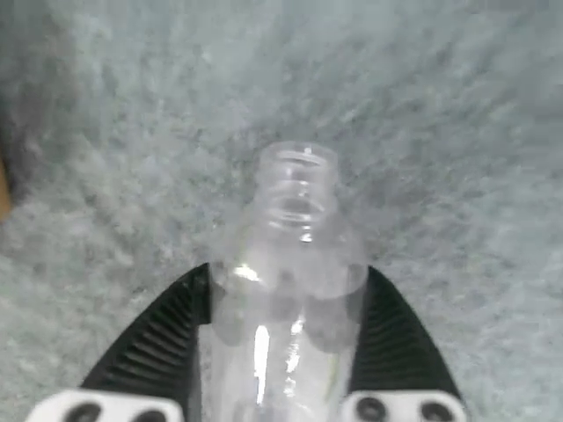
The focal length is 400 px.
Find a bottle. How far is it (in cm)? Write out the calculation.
Location: (290, 265)
Edges: (211, 281), (365, 281)
Apparent span = 365 - 211 = 154 px
Actual span ≈ 4.9 cm
Depth = focal length · actual span / apparent span = 400 · 4.9 / 154 = 12.7 cm
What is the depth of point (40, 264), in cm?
14.5
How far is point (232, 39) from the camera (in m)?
0.110
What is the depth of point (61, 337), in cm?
16.1
